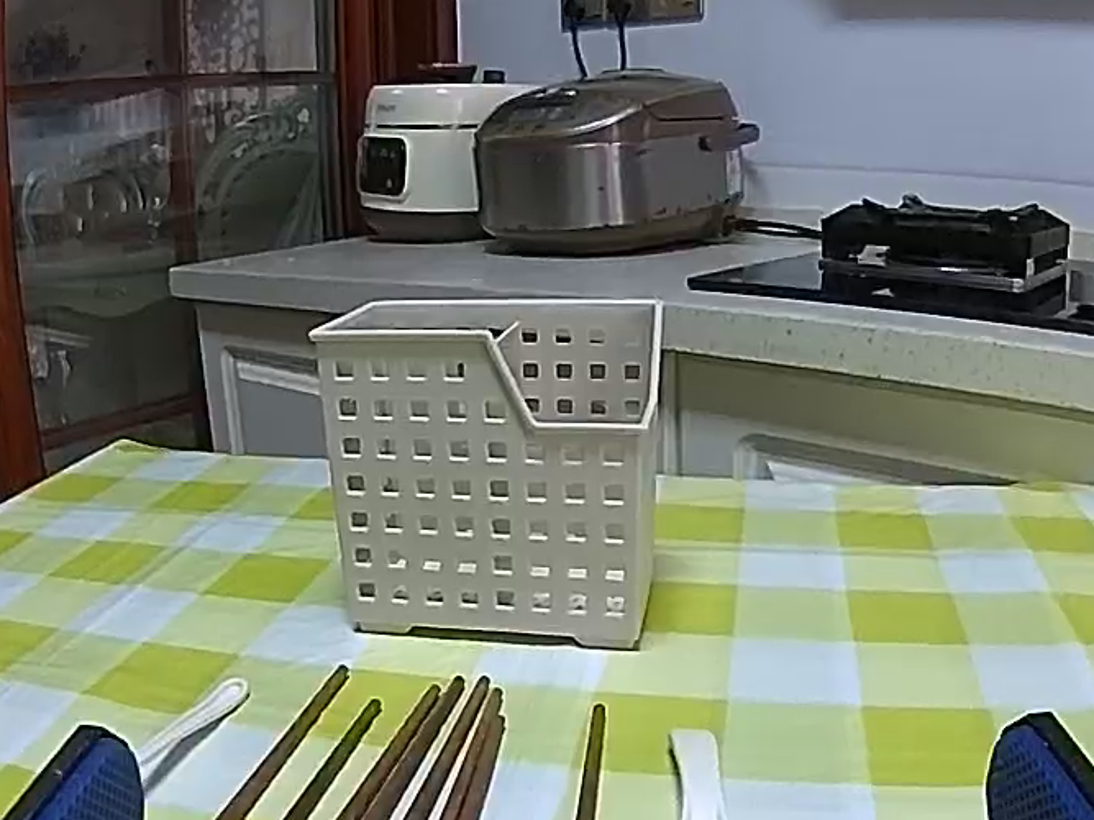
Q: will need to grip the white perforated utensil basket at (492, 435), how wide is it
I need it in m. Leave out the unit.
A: 0.147
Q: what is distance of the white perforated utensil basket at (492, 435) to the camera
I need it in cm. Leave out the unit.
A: 43.7
